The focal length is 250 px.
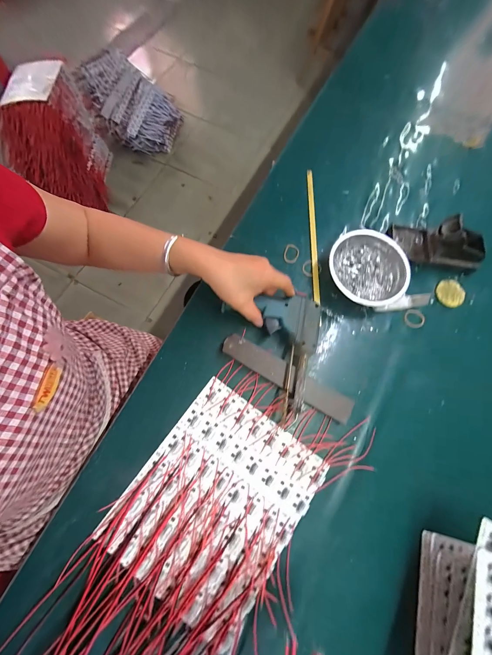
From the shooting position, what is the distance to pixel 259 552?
1.026 ft

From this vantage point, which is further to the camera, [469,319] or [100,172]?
[100,172]

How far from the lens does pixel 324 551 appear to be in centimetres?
31.2

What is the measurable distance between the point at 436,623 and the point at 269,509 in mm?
219

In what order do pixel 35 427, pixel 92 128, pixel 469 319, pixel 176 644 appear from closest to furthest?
pixel 35 427 → pixel 176 644 → pixel 469 319 → pixel 92 128

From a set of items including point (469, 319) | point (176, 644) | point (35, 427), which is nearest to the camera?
point (35, 427)

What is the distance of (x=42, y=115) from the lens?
1.065 m

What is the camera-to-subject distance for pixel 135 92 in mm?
1460

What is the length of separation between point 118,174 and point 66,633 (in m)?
1.899

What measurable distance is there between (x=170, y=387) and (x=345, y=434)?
0.262 metres

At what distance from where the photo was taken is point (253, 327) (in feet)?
1.269

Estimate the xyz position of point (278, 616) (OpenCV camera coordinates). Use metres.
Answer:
(0.037, 0.332, 0.287)

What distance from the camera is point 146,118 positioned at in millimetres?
1431

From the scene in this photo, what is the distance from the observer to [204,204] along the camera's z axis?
4.743 feet

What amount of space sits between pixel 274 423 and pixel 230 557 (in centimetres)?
16.7

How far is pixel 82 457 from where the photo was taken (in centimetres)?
35.5

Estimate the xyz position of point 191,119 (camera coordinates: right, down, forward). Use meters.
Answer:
(-0.368, -1.403, 1.680)

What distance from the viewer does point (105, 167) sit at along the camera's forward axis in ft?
4.854

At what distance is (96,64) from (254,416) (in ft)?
6.698

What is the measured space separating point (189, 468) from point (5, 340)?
0.827ft

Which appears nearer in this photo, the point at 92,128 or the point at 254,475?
the point at 254,475

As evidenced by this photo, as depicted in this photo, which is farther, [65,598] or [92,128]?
[92,128]

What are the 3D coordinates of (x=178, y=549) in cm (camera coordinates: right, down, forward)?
(-8.2, 27.1, 30.4)
